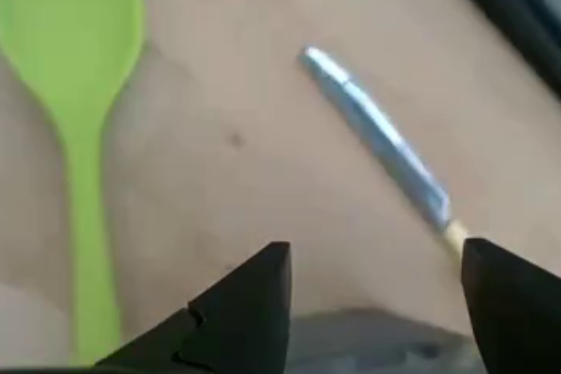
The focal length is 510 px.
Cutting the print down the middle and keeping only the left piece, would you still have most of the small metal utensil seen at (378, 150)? no
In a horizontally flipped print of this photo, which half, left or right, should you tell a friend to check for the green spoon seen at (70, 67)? right
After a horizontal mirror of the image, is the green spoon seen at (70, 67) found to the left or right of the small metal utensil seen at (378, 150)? right
